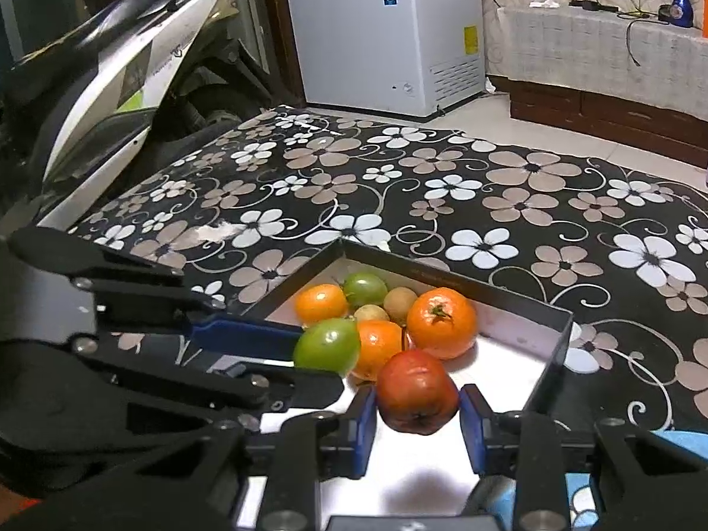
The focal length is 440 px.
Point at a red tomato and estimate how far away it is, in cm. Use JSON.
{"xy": [416, 398], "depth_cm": 13.8}
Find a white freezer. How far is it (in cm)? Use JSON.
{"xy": [384, 18], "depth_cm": 159.6}
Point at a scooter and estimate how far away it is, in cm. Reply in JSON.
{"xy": [129, 71], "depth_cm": 82.6}
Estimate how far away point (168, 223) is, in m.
0.45
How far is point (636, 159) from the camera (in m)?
1.45
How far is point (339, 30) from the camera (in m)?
1.77
